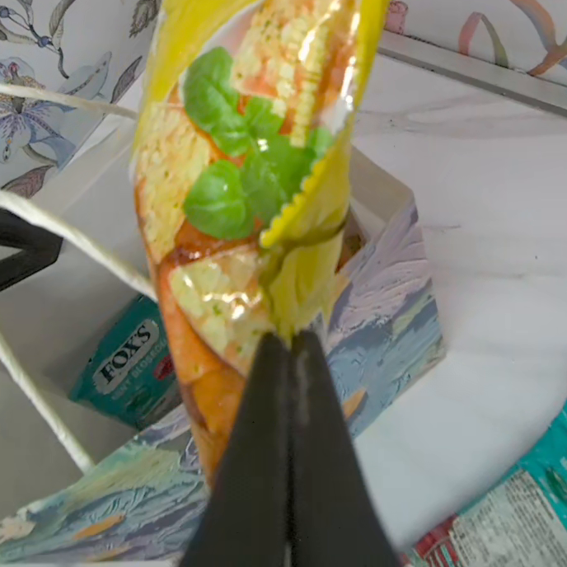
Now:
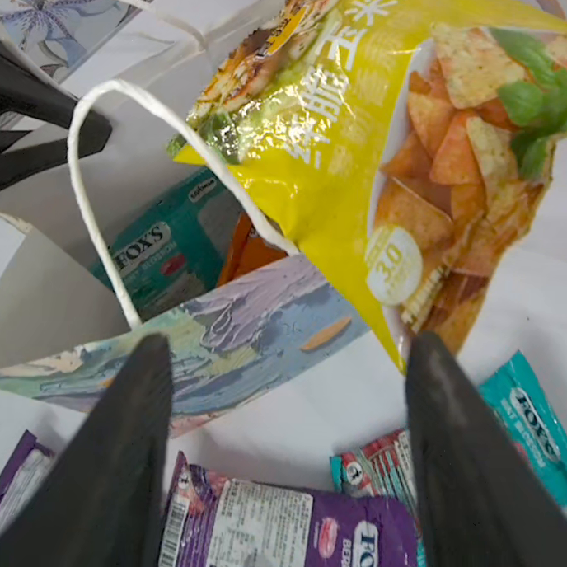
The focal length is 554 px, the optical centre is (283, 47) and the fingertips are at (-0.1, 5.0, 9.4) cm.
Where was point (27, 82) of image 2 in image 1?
out of view
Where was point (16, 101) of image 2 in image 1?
out of view
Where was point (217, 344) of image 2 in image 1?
[200, 464]
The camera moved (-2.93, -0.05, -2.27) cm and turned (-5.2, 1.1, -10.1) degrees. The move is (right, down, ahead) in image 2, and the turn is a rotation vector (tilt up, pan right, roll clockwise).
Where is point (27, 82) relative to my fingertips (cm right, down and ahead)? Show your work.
Match in image 1: out of view, so can't triangulate
Depth ≈ 23.7 cm
Right of the camera = (x − centre x) × depth / focal length = (27 − 283) × 23.7 / 554 = -11.0 cm
Down from the camera = (y − centre y) × depth / focal length = (82 − 47) × 23.7 / 554 = 1.5 cm
From the fingertips = (right, down, depth) − fingertips = (-11.0, 1.5, 23.7) − (-0.1, 5.0, 9.4) = (-10.9, -3.5, 14.3) cm
Between the fingers? no
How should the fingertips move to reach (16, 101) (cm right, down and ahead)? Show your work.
Match in image 1: out of view, so can't triangulate
Depth ≈ 22.9 cm
Right of the camera = (x − centre x) × depth / focal length = (16 − 283) × 22.9 / 554 = -11.0 cm
Down from the camera = (y − centre y) × depth / focal length = (101 − 47) × 22.9 / 554 = 2.2 cm
From the fingertips = (right, down, depth) − fingertips = (-11.0, 2.2, 22.9) − (-0.1, 5.0, 9.4) = (-10.9, -2.8, 13.5) cm
Between the fingers? no
